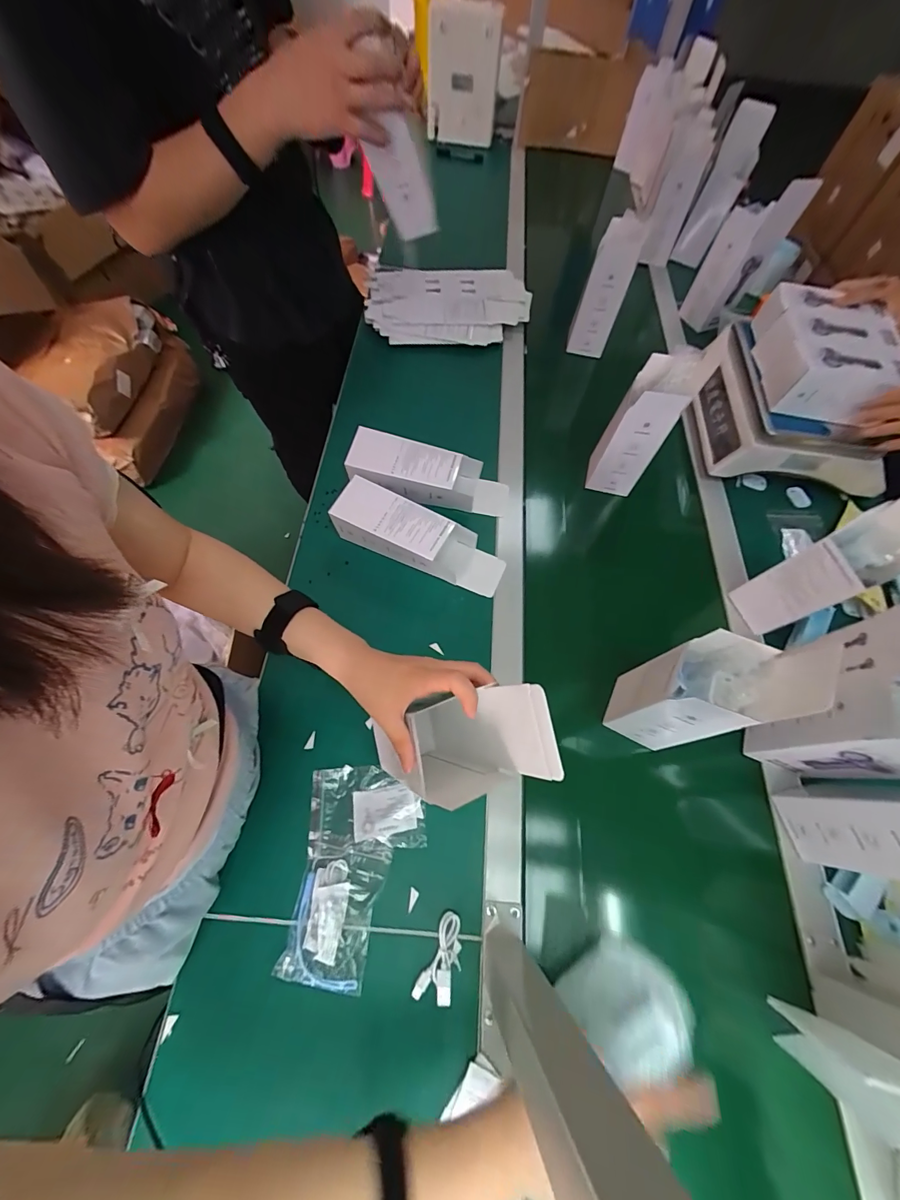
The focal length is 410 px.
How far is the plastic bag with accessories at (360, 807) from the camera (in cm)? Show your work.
Endpoints: (310, 815), (425, 815)
True size ≈ 13.1 cm
Size in the image = 425 − 310 = 115 px
Depth = focal length × true size / size in the image = 410 × 13.1 / 115 = 46.7 cm
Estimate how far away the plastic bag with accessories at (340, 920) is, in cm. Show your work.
Endpoints: (349, 848), (317, 990)
True size ≈ 15.0 cm
Size in the image = √((349 − 317)² + (990 − 848)²) = 146 px
Depth = focal length × true size / size in the image = 410 × 15.0 / 146 = 42.1 cm
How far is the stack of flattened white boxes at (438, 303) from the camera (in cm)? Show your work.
Endpoints: (366, 306), (530, 306)
True size ≈ 33.7 cm
Size in the image = 530 − 366 = 164 px
Depth = focal length × true size / size in the image = 410 × 33.7 / 164 = 84.3 cm
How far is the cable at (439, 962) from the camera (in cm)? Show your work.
Endpoints: (459, 917), (436, 1006)
True size ≈ 9.2 cm
Size in the image = √((459 − 436)² + (1006 − 917)²) = 92 px
Depth = focal length × true size / size in the image = 410 × 9.2 / 92 = 41.0 cm
